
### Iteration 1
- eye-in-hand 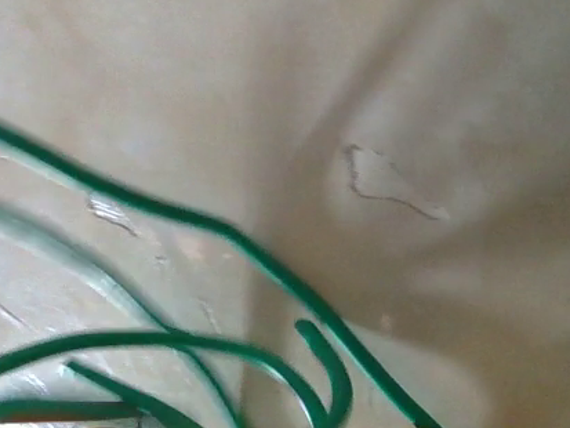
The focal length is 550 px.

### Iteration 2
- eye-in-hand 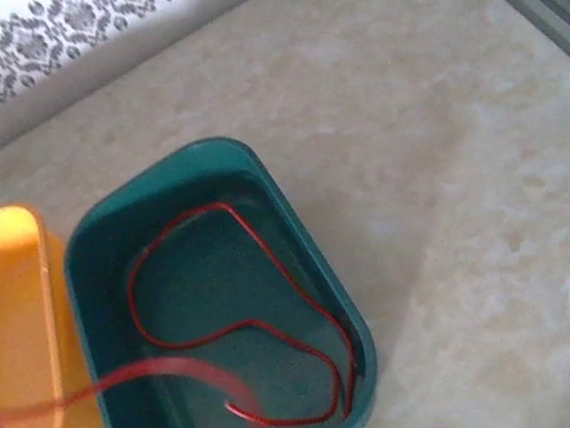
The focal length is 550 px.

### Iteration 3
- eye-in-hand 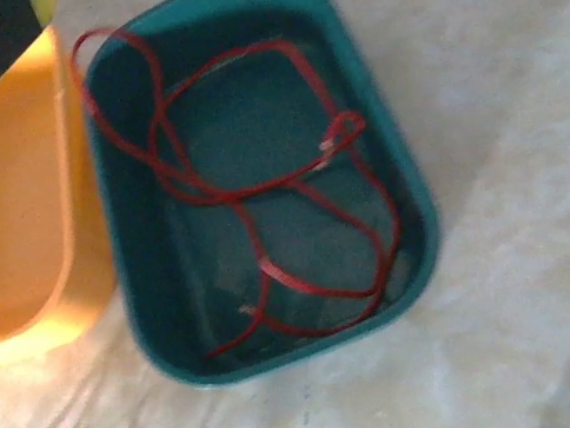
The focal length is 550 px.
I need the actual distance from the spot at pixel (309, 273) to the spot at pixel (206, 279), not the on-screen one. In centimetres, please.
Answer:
My estimate is 6.7 cm.
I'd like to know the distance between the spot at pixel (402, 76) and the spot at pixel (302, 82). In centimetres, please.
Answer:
They're about 6.5 cm apart.
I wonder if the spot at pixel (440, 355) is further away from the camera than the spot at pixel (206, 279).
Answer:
Nope
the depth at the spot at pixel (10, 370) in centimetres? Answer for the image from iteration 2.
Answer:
Looks like 43.4 cm.
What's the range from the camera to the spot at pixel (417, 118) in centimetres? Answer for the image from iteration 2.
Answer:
It's roughly 43.7 cm from the lens.
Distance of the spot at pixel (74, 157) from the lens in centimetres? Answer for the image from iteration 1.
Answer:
The spot at pixel (74, 157) sits about 10.1 cm away.
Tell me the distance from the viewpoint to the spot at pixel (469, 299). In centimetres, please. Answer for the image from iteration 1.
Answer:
It's 8.3 cm away.
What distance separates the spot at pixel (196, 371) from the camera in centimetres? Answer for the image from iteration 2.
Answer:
37.9 cm or so.
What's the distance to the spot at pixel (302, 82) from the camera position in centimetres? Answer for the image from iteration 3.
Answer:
The camera is 37.5 cm from the spot at pixel (302, 82).
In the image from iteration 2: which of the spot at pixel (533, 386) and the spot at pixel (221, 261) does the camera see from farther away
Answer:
My answer is the spot at pixel (221, 261).
